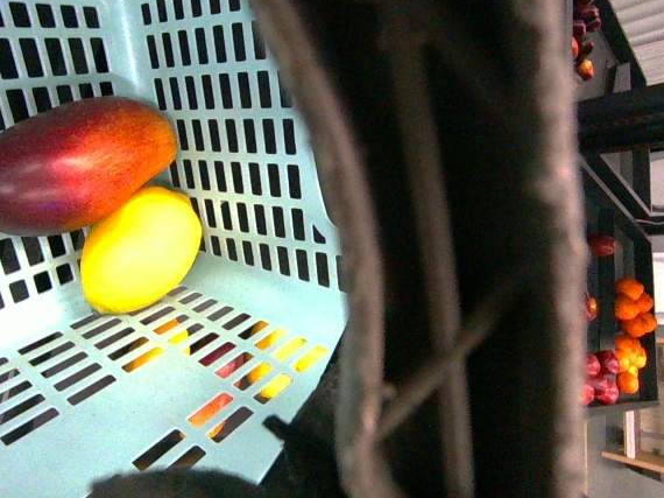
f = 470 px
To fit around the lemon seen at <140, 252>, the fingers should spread 3.2 inches.
